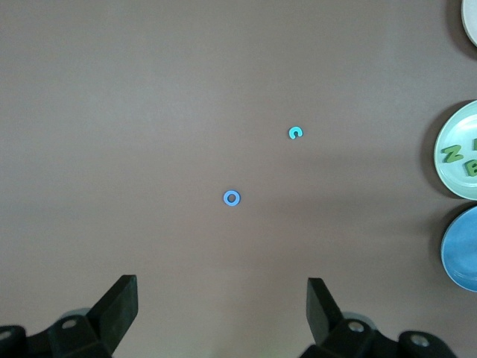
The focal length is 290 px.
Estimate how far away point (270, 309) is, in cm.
64.5
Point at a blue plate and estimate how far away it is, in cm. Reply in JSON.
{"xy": [459, 242], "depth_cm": 60.0}
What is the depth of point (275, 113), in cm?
56.8
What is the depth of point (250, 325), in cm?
65.3
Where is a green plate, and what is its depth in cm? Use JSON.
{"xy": [456, 143], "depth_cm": 56.6}
